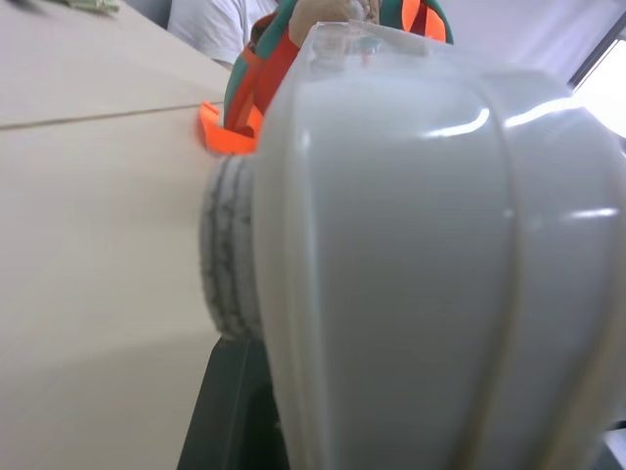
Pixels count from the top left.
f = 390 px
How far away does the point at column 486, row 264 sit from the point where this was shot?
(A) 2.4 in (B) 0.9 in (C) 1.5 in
(A)
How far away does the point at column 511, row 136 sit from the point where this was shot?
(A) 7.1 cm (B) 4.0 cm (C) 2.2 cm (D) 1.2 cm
(A)
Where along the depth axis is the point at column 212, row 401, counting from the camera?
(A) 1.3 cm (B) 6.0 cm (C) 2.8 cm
(B)
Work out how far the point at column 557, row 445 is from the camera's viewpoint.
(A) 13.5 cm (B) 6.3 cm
(B)
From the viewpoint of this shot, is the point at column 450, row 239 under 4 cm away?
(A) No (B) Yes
(A)
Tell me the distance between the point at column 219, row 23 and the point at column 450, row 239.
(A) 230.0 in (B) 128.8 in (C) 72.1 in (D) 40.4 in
(D)
